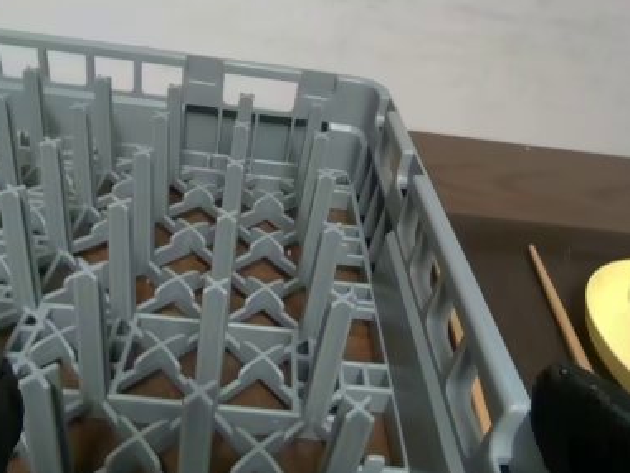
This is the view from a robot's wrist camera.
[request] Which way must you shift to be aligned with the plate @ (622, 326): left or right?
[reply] It's right for the plate @ (622, 326).
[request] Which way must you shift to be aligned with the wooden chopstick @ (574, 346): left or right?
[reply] It's right for the wooden chopstick @ (574, 346).
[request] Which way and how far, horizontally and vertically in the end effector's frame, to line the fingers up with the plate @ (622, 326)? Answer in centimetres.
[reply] To center the plate @ (622, 326) on the tool axis, the gripper moves 23.8 centimetres to the right and 16.3 centimetres down.
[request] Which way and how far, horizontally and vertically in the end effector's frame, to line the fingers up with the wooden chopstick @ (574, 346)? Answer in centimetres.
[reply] The gripper should go 19.4 centimetres to the right and 16.2 centimetres down.
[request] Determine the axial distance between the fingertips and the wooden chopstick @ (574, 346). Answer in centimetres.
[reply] 19.6 centimetres.
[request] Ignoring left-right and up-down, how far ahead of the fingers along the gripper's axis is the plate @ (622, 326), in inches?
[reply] That'd be 8.5 inches.
